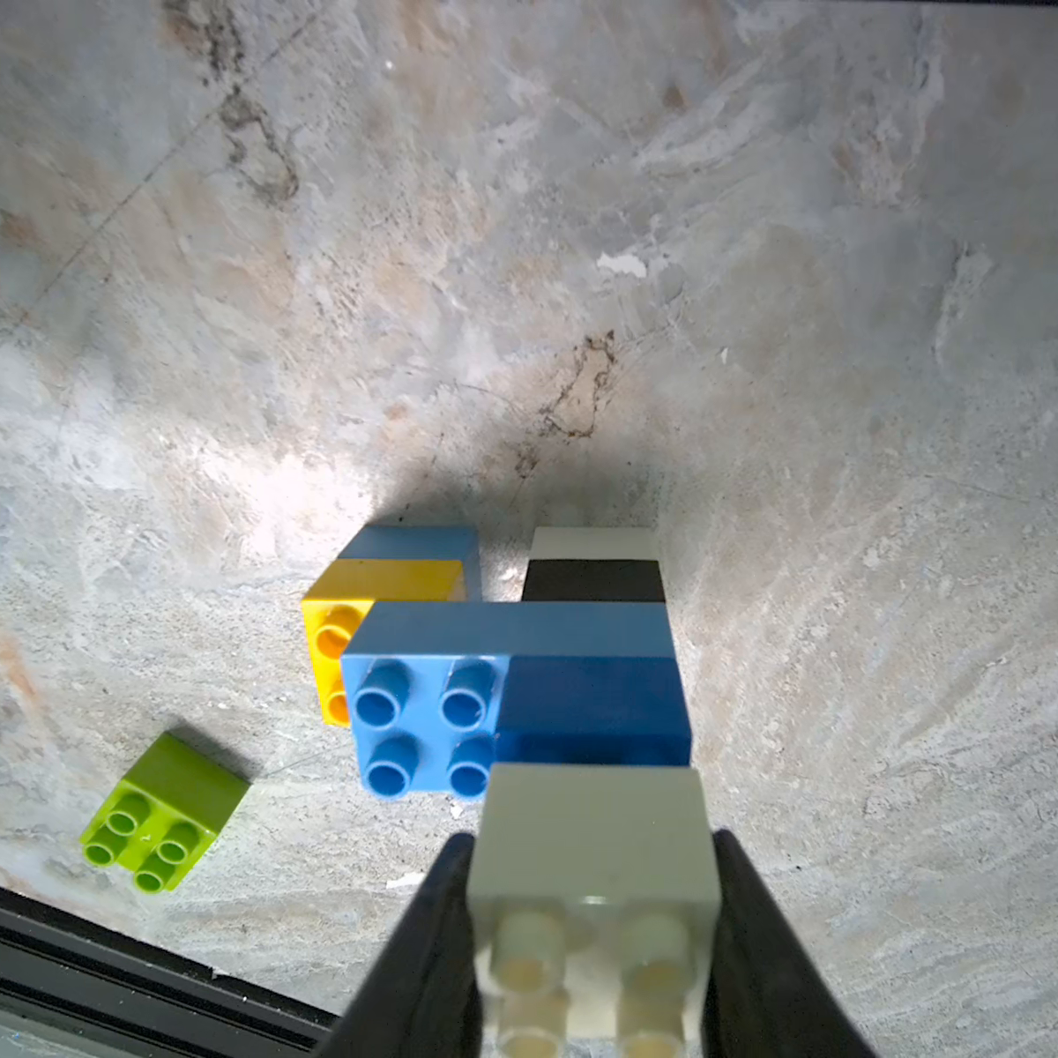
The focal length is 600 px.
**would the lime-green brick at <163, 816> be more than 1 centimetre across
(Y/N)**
Y.

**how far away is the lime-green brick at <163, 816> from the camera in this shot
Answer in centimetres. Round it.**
It's about 18 centimetres away.

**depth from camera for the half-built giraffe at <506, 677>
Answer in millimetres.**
That's 104 millimetres.

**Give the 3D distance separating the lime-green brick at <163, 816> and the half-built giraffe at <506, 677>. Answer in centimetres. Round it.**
Just about 15 centimetres.

